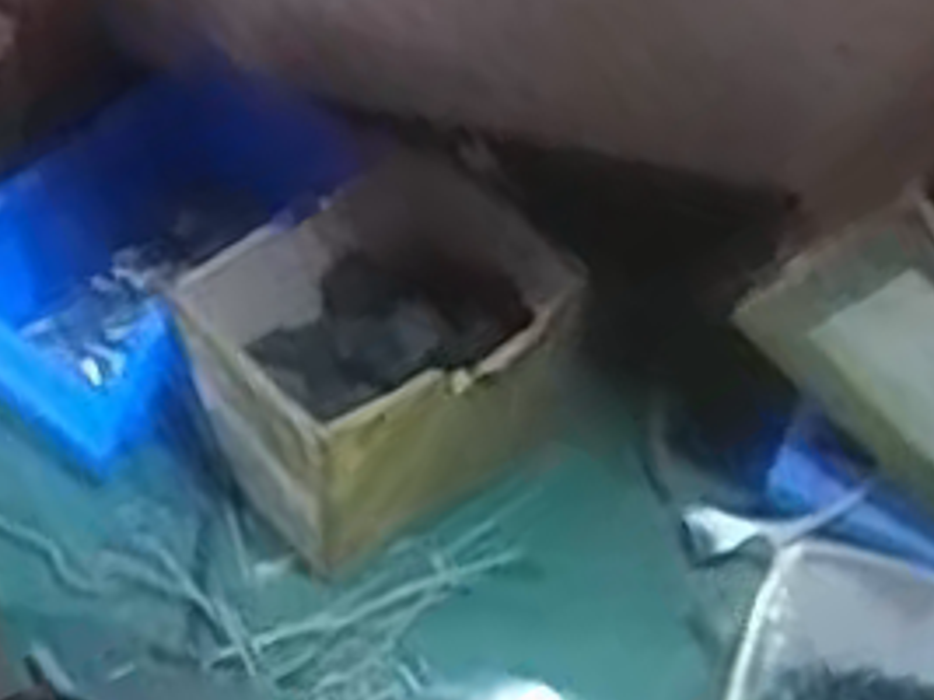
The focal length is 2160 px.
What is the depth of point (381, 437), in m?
0.878
